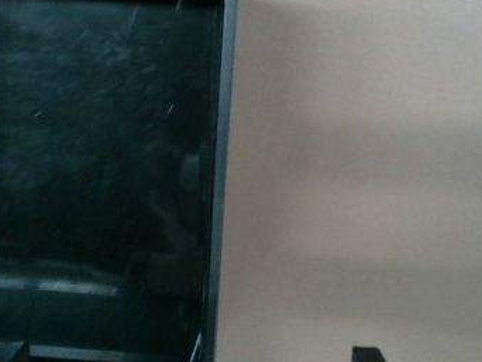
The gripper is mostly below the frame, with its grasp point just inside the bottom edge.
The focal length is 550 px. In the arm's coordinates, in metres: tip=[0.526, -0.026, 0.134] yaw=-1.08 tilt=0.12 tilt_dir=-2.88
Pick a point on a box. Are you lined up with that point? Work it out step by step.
Box: at (4, 88)
Going straight down, the gripper lands at: (201, 320)
Gap right in the picture ≈ -0.107 m
Gap up in the picture ≈ 0.070 m
Picture right, in the arm's axes = (cos(yaw), sin(yaw)) = (cos(-1.08), sin(-1.08)) = (0.471, -0.882)
Picture up, in the arm's axes = (-sin(yaw), cos(yaw)) = (0.882, 0.471)
Move = gap right · picture right + gap up · picture up = -0.107 · (0.471, -0.882) + 0.070 · (0.882, 0.471) = (0.011, 0.127) m
New position = tip + move = (0.526, -0.026) + (0.011, 0.127) = (0.537, 0.101) m
Length of the move = √(0.011² + 0.127²) = 0.127 m
Lined up (within 0.02 m)? 0.127 ≥ 0.02, so no
